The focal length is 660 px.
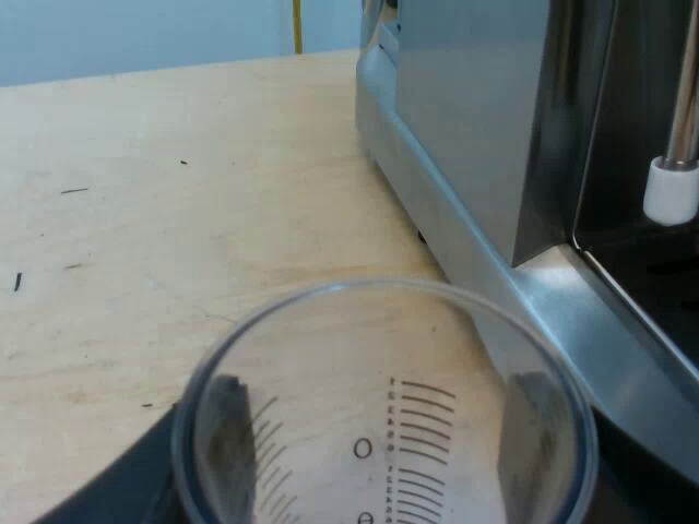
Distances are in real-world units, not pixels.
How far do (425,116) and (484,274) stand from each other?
0.235ft

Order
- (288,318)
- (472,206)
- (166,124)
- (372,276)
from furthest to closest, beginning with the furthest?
(166,124)
(372,276)
(472,206)
(288,318)

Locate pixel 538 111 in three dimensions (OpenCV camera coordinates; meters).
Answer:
(0.047, -0.044, 0.174)

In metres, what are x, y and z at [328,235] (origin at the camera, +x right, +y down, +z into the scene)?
(-0.013, -0.020, 0.297)

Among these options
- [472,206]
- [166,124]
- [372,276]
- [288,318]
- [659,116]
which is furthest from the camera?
[166,124]

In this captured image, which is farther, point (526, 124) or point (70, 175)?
point (70, 175)

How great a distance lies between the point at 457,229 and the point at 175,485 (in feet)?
0.542

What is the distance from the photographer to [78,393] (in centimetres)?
22.7

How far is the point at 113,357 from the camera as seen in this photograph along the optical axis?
240 mm

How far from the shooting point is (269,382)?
0.108 meters

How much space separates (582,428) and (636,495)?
0.055ft

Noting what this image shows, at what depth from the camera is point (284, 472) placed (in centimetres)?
11.9

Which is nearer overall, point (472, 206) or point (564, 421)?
point (564, 421)

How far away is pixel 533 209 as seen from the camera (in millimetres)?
191

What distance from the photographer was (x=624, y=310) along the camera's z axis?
0.590 feet

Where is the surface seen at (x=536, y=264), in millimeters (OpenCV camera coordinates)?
(53, -4, 198)

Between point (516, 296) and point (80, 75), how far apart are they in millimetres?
768

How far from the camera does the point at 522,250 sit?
0.199 meters

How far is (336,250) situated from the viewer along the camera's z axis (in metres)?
0.289

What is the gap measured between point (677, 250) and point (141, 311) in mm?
190

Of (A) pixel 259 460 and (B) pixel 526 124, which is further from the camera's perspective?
(B) pixel 526 124

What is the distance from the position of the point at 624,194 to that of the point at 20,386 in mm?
206

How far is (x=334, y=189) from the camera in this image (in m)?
0.326
